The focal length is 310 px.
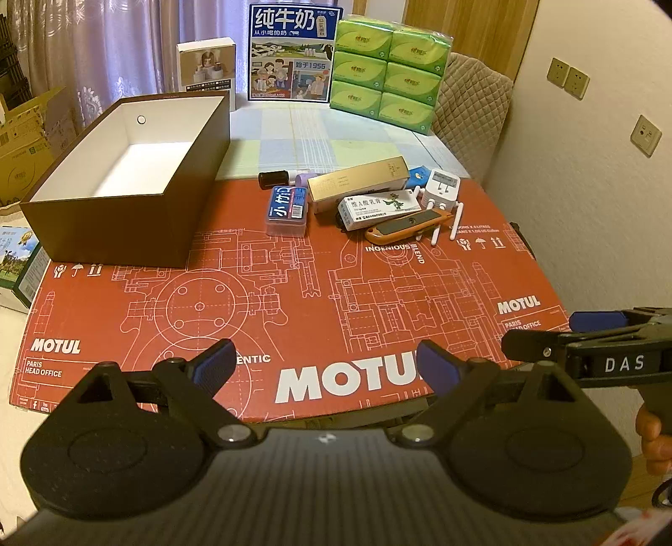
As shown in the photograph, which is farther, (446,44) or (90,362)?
(446,44)

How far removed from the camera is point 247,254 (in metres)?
0.41

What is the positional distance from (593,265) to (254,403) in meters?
0.99

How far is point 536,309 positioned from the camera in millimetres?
390

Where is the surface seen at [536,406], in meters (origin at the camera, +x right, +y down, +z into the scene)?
(0.052, 0.035, 0.059)

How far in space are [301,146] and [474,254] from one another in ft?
1.28

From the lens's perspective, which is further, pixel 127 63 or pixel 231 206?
pixel 127 63

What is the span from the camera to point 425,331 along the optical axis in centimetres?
35.5

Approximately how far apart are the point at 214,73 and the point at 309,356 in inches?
25.83

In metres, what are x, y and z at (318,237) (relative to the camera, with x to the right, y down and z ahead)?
(-0.013, -0.041, 0.439)

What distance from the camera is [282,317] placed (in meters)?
0.35

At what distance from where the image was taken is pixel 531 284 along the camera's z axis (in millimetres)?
423

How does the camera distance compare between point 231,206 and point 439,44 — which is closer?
point 231,206

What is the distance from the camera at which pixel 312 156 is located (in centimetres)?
58.3

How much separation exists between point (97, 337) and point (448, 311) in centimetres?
43.5

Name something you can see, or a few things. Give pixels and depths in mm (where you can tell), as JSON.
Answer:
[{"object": "white medicine box", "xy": [380, 207], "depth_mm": 433}, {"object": "orange utility knife", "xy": [409, 225], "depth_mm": 440}, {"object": "dark bottle", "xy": [273, 180], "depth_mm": 501}, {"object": "open brown box", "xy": [125, 185], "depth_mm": 474}, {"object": "blue-labelled clear case", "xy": [288, 206]}, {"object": "gold box", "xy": [357, 182], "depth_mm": 421}]

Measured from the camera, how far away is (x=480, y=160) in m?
1.02

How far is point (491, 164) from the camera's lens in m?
1.09
